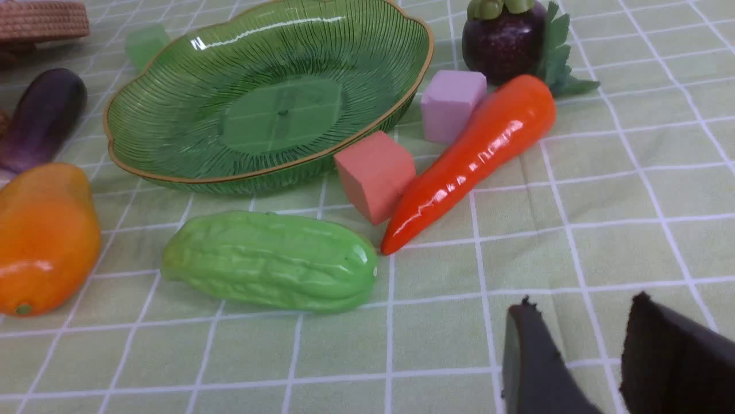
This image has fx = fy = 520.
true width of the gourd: 0.047 metres
